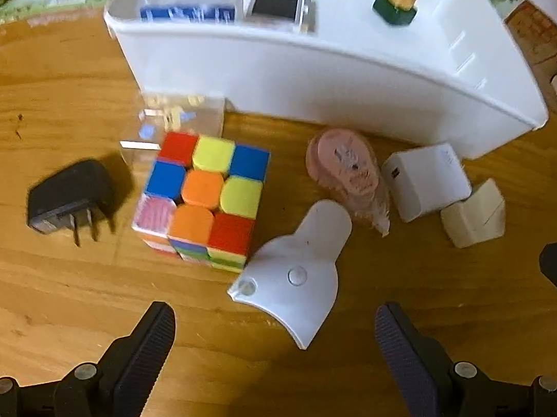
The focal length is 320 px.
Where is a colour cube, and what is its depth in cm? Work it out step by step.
Location: (198, 205)
Edges: (145, 185), (256, 211)
Span in pixels = sqrt((256 - 145)^2 + (211 - 185)^2) = 114 px
Real span: about 5.4 cm
Distance from the camera = focal length * real span / span in pixels = 320 * 5.4 / 114 = 15.2 cm
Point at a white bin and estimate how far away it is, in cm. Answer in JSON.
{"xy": [367, 61], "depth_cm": 15.0}
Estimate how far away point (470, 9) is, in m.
0.237
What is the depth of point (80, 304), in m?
0.167
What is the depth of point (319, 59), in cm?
15.4
